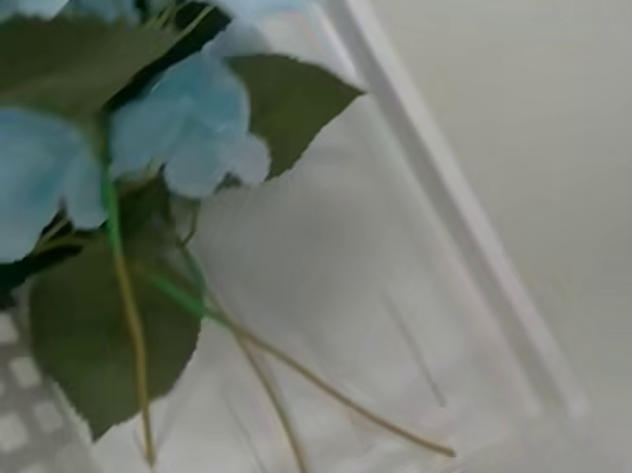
the blue flower located at (x=196, y=122) width = 5.6 cm
depth at the stem located at (x=129, y=307) = 31.7 cm
the blue flower located at (x=196, y=122) camera distance = 24.1 cm
